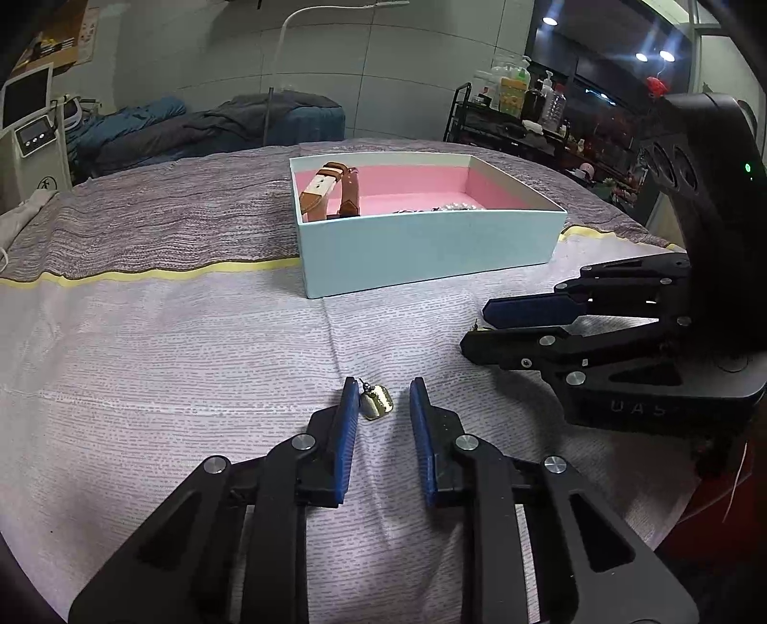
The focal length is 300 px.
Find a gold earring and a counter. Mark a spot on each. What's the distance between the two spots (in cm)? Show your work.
Gold earring: pixel (377, 404), depth ≈ 11.8 cm
Counter: pixel (144, 360), depth ≈ 11.4 cm
Difference in the image plane ≈ 12.2 cm
Depth difference = 11.8 - 11.4 = 0.4 cm
Total distance = sqrt(difference in the image plane^2 + depth difference^2) = sqrt(12.2^2 + 0.4^2) = 12.2 cm
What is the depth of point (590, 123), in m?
2.920
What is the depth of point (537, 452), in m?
0.105
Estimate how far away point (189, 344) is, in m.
0.129
